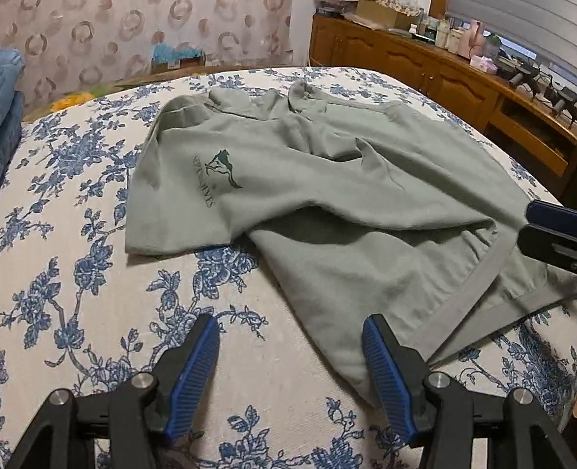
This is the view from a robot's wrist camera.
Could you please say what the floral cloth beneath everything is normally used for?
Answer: It is normally used to cover and protect a table.
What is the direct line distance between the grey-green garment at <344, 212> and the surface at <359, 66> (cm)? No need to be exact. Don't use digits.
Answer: one hundred eighty-five centimetres
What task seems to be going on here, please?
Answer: Folding or straightening a garment.
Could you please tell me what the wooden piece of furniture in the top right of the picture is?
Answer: It looks like a wooden cabinet or sideboard with items on top.
